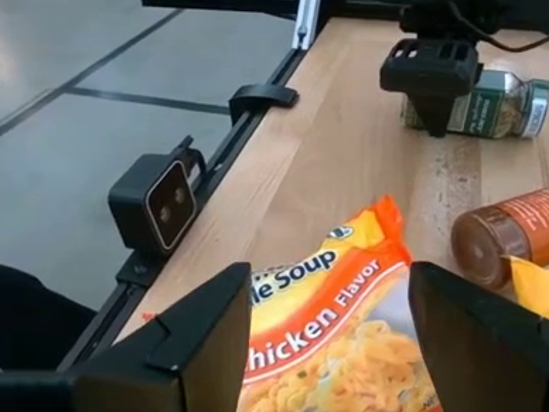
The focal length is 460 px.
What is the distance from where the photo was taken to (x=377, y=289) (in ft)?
0.58

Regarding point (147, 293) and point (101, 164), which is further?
point (101, 164)

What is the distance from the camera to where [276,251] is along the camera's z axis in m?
0.28

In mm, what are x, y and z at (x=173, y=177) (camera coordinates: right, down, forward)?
(-60, -17, 275)

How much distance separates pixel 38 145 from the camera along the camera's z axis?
6.045 ft

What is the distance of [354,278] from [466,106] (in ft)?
0.74

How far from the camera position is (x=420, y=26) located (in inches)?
12.04

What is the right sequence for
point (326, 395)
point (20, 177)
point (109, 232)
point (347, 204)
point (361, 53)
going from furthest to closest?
1. point (20, 177)
2. point (109, 232)
3. point (361, 53)
4. point (347, 204)
5. point (326, 395)

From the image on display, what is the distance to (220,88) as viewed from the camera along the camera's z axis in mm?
2129

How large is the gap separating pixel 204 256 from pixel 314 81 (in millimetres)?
246

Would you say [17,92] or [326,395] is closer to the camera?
[326,395]

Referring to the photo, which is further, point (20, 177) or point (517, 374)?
point (20, 177)

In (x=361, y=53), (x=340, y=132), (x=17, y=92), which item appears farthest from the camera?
(x=17, y=92)

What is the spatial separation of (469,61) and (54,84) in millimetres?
2367

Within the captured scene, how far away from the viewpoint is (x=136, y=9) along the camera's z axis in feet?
9.90

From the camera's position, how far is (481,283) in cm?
24.4

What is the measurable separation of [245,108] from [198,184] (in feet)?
0.39

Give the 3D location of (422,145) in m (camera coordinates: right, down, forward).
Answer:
(0.119, -0.049, 0.363)

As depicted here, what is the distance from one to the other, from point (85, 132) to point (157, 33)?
1068 mm

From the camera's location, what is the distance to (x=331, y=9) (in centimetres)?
57.7

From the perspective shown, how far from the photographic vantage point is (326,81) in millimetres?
454

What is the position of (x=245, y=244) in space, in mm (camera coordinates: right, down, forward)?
(-18, 24, 291)

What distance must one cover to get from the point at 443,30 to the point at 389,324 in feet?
0.71
